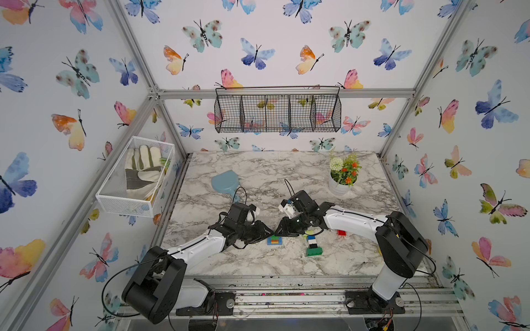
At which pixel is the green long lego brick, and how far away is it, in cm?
(310, 251), 85.8 cm
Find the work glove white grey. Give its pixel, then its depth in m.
(143, 167), 0.785 m
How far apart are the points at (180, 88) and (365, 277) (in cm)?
113.3
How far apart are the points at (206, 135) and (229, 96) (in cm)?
32.3
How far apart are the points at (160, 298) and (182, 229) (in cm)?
56.0
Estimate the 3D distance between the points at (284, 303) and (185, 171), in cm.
84.6
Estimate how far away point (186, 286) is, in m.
0.562
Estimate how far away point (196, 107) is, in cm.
102.4
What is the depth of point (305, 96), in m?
0.948
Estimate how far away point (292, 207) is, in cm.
101.3
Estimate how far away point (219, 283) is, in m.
0.823
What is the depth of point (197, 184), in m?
1.104
